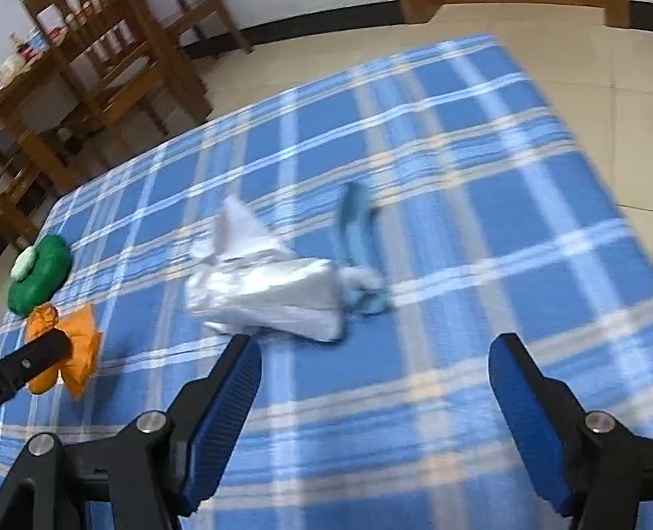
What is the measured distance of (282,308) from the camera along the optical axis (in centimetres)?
17.8

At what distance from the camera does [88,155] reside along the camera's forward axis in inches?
64.47

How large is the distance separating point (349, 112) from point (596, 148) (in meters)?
0.864

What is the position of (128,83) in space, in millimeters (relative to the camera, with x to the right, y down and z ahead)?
(-745, -639, 1291)

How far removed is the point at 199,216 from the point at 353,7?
1819mm

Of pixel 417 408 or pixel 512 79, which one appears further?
pixel 512 79

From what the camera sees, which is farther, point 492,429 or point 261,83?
point 261,83

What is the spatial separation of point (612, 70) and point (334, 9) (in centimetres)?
131.6

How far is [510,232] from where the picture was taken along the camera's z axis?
0.189 metres

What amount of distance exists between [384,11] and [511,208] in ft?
5.997

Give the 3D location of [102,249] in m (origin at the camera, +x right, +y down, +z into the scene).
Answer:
(-0.207, -0.010, 0.341)

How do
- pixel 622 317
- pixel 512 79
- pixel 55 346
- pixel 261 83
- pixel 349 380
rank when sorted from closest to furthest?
pixel 622 317 → pixel 349 380 → pixel 55 346 → pixel 512 79 → pixel 261 83

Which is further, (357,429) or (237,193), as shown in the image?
(237,193)

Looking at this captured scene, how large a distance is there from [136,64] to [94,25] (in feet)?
0.952

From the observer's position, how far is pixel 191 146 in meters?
0.380

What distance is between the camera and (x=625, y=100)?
0.894 m

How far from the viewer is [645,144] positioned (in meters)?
0.789

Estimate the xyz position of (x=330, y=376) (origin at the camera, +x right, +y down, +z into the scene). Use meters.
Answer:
(0.001, 0.051, 0.185)

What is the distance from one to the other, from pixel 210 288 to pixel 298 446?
0.263 ft

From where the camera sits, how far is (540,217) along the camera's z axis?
0.185 metres

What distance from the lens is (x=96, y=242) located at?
0.354m

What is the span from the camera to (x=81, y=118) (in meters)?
1.294

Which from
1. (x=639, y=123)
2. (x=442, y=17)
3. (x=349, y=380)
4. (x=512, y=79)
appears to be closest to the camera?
(x=349, y=380)
